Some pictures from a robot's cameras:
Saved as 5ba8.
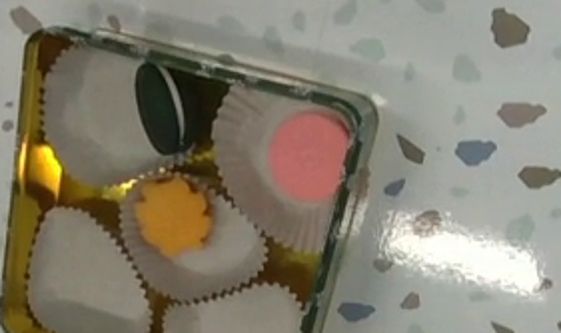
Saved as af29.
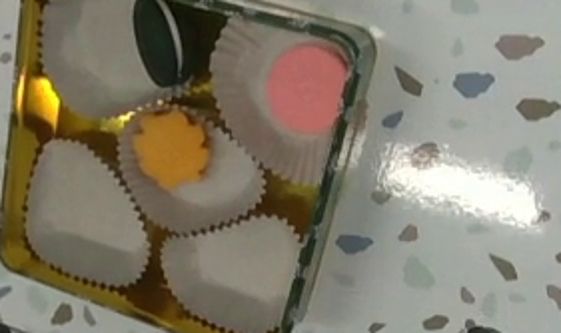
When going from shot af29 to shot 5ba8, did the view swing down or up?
up

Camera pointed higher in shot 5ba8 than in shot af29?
yes

